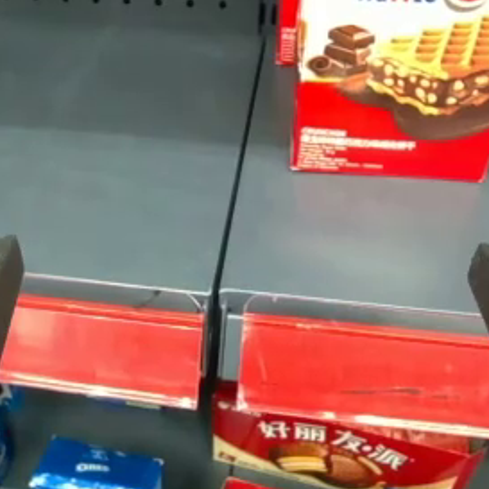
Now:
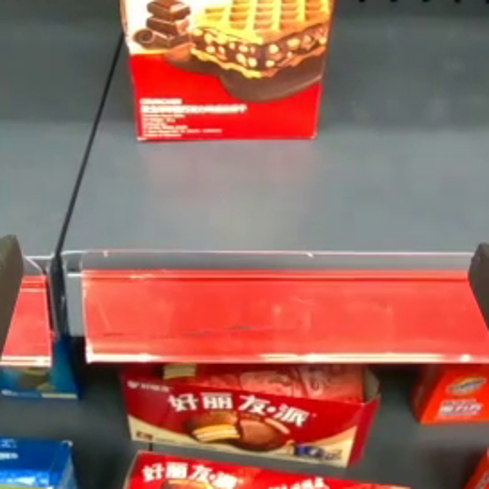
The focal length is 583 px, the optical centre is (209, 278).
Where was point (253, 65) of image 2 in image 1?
[432, 101]
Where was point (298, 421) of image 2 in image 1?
[393, 464]
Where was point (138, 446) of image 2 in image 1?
[221, 468]
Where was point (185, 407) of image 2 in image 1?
[275, 434]
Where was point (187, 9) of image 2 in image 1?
[371, 38]
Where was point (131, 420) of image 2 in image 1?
[216, 440]
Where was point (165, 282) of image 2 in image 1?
[330, 334]
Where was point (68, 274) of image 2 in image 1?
[228, 315]
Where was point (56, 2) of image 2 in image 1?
[195, 13]
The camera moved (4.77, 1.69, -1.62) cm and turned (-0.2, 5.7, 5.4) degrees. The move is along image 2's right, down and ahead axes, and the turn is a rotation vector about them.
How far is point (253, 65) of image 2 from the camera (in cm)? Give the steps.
Match in image 1: (432, 101)
Lens distortion: small
Corrected for the turn = (432, 101) rotated by (0.2, -5.7, -5.4) degrees = (351, 87)
Parallax in x = 351 - 253 = 98 px
Pixels from centre = 351 - 209 = 142 px
Depth = (focal length * move right - pixels from centre * move ahead) / parallax = (583 * 4.77 - 142 * (-1.62)) / 98 = (2780.91 - (-230.04)) / 98 = 3010.95 / 98 = 30.7 cm
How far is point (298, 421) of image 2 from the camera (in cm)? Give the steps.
Match in image 1: (393, 464)
Lens distortion: small
Corrected for the turn = (393, 464) rotated by (0.2, -5.7, -5.4) degrees = (347, 442)
Parallax in x = 347 - 298 = 49 px
Pixels from centre = 347 - 209 = 138 px
Depth = (focal length * move right - pixels from centre * move ahead) / parallax = (583 * 4.77 - 138 * (-1.62)) / 49 = (2780.91 - (-223.56)) / 49 = 3004.47 / 49 = 61.3 cm
